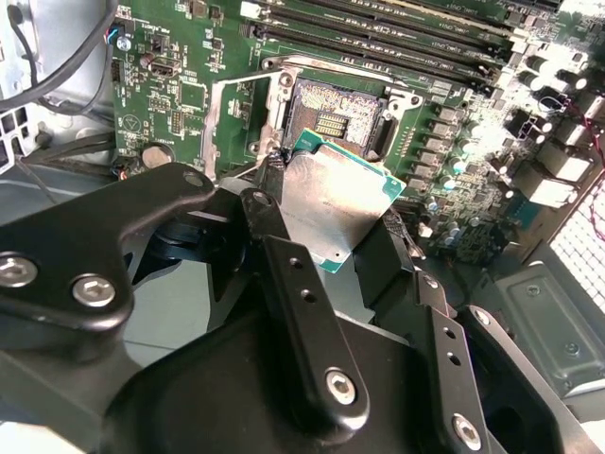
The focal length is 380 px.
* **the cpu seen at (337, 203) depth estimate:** 5.5in.
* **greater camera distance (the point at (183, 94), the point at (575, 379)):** The point at (183, 94).
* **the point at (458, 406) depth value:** 2.9in.
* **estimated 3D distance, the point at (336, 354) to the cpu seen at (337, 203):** 3.1in.
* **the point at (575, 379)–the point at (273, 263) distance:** 7.8in.
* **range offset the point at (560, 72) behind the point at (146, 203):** 5.3in.
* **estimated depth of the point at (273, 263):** 3.4in.
